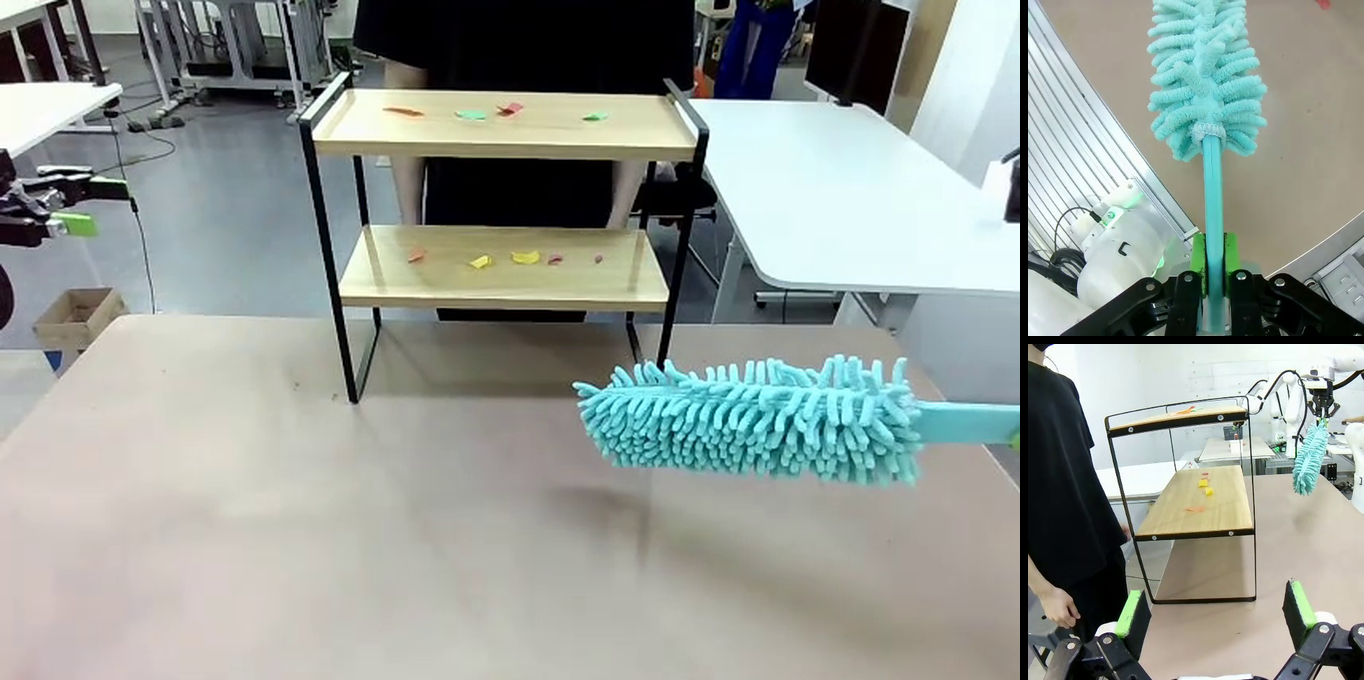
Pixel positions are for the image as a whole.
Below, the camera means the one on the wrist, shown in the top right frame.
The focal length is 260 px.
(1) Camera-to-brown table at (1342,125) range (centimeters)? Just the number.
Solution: 35.6
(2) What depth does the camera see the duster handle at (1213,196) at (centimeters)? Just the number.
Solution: 12.4
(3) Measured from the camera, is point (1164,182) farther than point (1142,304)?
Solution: Yes.
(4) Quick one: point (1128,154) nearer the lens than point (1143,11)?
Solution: No.
